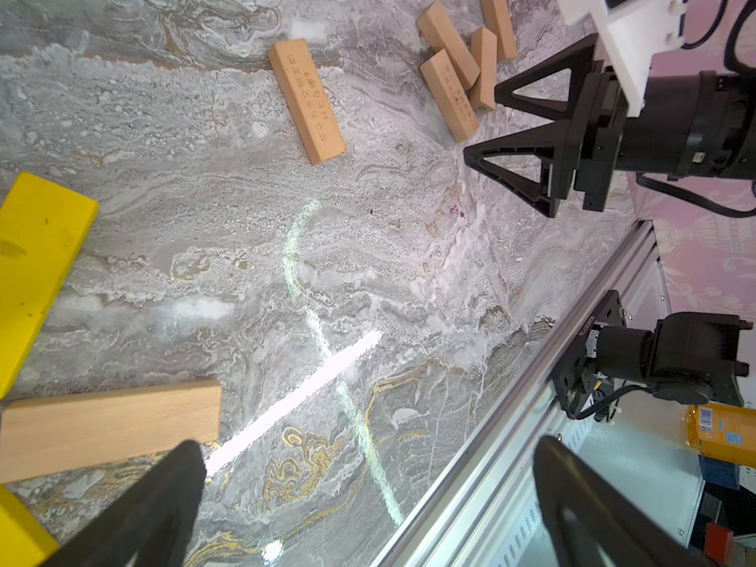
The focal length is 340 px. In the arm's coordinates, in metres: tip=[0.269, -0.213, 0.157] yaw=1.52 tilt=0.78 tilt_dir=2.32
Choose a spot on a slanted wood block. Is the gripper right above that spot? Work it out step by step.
Slanted wood block: pixel (107, 424)
Spot straight below the gripper: (238, 358)
Gap right in the picture ≈ -0.064 m
Gap up in the picture ≈ -0.019 m
Picture right, in the arm's axes = (cos(yaw), sin(yaw)) = (cos(1.52), sin(1.52)) = (0.051, 0.999)
Picture up, in the arm's axes = (-sin(yaw), cos(yaw)) = (-0.999, 0.051)
Move = gap right × picture right + gap up × picture up = -0.064 × (0.051, 0.999) + (-0.019) × (-0.999, 0.051) = (0.016, -0.065) m
Target = tip + move = (0.269, -0.213) + (0.016, -0.065) = (0.285, -0.278) m
Length of the move = √(0.016² + (-0.065)²) = 0.067 m
Lined up (within 0.02 m)? 0.067 ≥ 0.02, so no
